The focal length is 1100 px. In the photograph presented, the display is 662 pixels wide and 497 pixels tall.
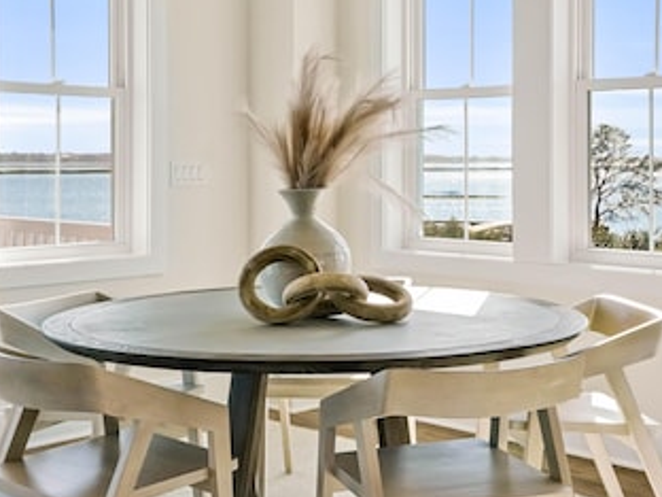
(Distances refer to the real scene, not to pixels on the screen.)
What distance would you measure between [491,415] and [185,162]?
3.13 metres

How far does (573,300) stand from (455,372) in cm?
242

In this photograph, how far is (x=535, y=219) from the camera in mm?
4723

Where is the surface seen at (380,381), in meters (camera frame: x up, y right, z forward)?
(-0.28, 0.11, 2.35)

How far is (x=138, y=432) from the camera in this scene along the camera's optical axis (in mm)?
2466

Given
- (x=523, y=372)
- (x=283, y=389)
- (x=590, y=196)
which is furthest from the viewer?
(x=590, y=196)

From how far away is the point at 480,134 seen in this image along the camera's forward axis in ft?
16.7

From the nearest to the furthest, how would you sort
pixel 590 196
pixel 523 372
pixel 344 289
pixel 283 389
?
1. pixel 523 372
2. pixel 344 289
3. pixel 283 389
4. pixel 590 196

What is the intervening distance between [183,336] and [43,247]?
7.59 feet

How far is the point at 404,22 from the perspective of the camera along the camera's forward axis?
538 centimetres

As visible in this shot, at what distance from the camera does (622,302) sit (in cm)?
342

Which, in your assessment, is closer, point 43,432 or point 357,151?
point 357,151

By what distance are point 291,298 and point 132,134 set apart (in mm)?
2457

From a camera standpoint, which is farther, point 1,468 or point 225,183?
point 225,183

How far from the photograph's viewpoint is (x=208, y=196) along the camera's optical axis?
5.38 metres

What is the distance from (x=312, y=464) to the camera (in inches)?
173

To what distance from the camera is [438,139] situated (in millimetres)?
5281

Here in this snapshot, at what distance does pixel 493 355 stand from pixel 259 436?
0.76 metres

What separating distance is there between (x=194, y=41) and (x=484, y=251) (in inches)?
67.4

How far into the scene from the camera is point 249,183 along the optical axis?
554cm

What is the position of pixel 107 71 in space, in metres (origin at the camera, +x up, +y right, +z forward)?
(0.82, -1.04, 5.11)

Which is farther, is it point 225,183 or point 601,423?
point 225,183

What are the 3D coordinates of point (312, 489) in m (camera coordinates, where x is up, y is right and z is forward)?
(-0.87, -0.06, 4.05)
